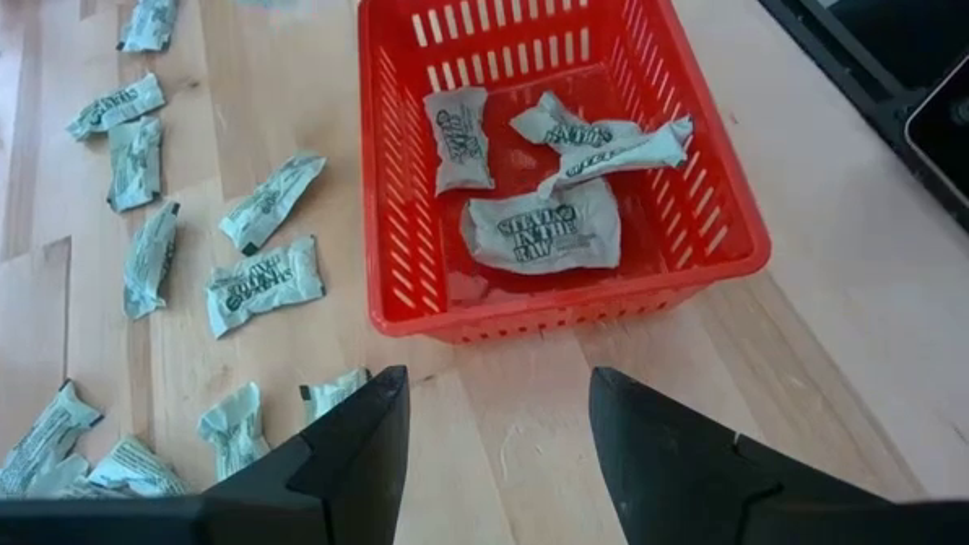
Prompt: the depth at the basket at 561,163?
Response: 209 millimetres.

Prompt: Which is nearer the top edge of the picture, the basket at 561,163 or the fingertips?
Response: The basket at 561,163.

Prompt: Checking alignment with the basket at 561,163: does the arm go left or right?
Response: Right.

